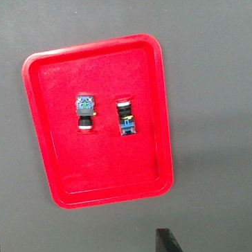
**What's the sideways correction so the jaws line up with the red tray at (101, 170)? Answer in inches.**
right by 0.9

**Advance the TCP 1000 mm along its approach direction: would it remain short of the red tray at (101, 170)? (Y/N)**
N

